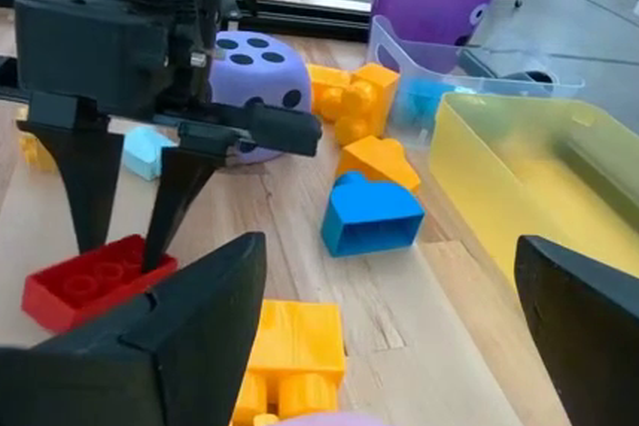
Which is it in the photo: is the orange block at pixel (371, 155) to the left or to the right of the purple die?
Right.
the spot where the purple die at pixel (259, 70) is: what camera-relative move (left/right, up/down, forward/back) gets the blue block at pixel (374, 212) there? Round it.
8 centimeters left, 10 centimeters up, 2 centimeters forward.
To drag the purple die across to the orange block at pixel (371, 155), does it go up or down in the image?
Down.
